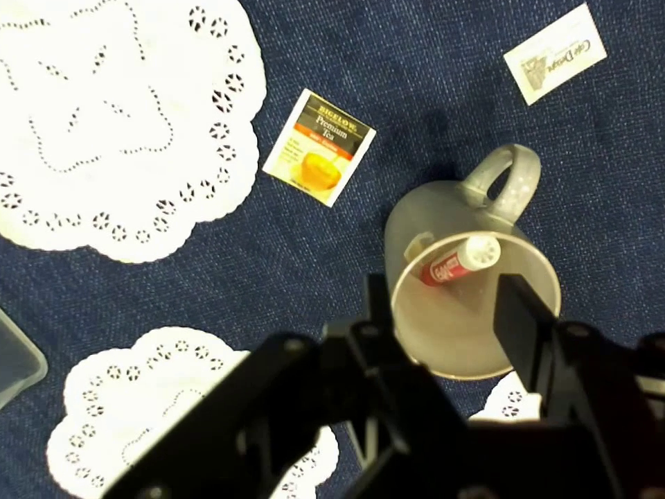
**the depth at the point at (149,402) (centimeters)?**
44.5 cm

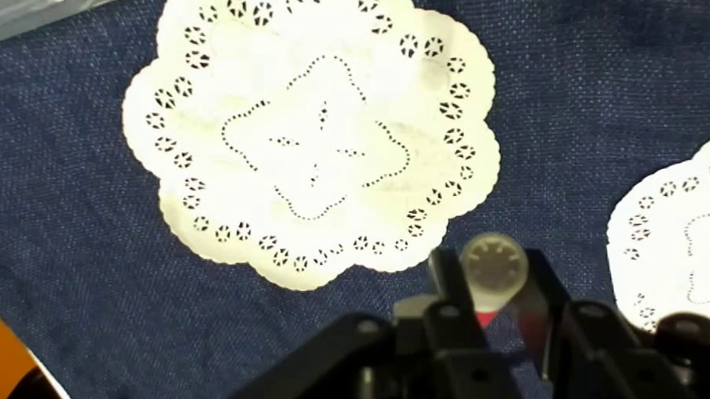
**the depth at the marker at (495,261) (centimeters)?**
15.6 cm

